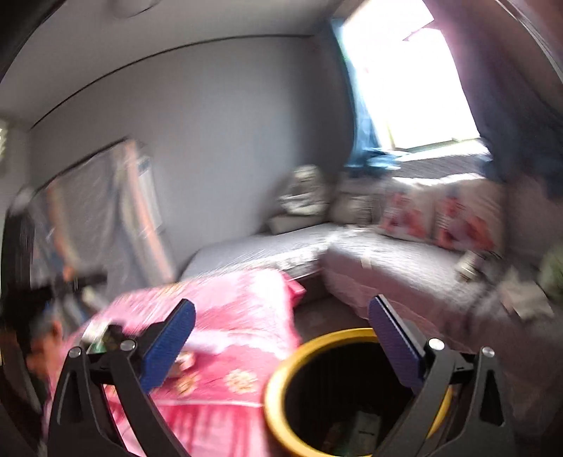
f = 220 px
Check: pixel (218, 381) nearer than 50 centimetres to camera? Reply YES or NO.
YES.
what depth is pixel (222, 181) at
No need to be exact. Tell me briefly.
The z-distance from the camera to pixel (222, 181) is 208 centimetres.
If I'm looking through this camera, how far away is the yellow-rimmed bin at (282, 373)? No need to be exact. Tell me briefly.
The yellow-rimmed bin at (282, 373) has a depth from the camera of 30 centimetres.
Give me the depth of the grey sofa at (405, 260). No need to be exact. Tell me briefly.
Looking through the camera, the grey sofa at (405, 260) is about 81 centimetres away.
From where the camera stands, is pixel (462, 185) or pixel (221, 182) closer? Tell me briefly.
Of pixel (462, 185) and pixel (221, 182), the shallower in depth is pixel (462, 185).
